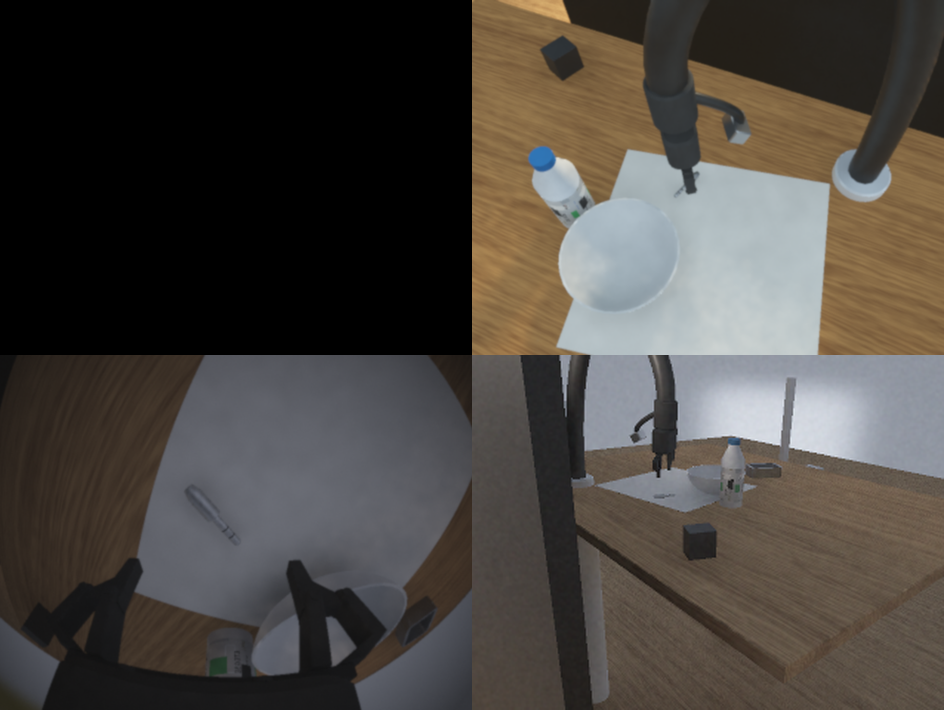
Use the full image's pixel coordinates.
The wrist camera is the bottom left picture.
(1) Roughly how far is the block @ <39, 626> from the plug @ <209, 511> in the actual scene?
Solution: 13.5in
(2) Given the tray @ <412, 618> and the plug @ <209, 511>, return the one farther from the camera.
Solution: the tray
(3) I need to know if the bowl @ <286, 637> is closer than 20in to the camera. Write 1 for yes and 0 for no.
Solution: 1
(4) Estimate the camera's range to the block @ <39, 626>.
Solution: 8.0in
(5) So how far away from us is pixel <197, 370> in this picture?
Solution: 4.1in
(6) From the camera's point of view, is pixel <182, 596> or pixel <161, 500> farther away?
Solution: pixel <182, 596>
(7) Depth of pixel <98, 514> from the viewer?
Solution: 6.0in
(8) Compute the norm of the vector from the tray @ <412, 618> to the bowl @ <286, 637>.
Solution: 9.3in
